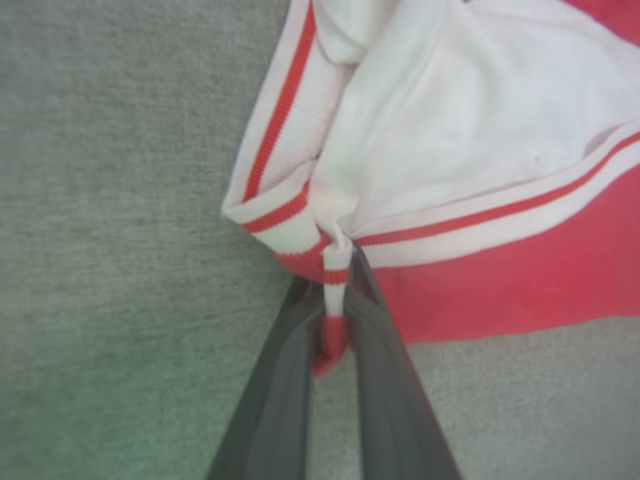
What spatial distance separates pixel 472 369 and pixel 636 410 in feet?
0.423

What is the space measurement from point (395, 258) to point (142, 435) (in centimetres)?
8.6

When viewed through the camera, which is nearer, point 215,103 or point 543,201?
point 215,103

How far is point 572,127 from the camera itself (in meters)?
0.105

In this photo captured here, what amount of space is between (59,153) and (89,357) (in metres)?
0.050

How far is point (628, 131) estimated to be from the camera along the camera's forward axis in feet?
0.366

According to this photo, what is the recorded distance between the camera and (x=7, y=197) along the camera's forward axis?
7.9 centimetres

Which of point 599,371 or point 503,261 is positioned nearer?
point 503,261

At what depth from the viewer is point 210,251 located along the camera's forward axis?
0.296 feet

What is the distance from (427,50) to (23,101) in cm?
10.1

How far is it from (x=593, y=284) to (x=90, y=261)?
7.03 inches

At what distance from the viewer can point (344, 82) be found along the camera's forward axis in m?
0.090

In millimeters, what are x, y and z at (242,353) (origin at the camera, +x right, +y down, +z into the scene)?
(-22, 32, 96)

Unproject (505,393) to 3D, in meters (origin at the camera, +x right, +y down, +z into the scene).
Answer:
(0.075, 0.063, 0.128)

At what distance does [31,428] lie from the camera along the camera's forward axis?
8.6 cm

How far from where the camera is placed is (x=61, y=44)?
0.257ft

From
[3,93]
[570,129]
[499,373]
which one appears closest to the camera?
[3,93]

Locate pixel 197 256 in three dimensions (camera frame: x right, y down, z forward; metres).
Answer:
(-0.032, 0.004, 0.090)

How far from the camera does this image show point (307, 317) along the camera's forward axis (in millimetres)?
76

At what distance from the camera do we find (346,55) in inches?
3.45

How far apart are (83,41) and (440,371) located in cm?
14.4

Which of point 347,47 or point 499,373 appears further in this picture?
point 499,373

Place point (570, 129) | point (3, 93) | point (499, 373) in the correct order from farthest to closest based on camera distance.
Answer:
point (499, 373) → point (570, 129) → point (3, 93)
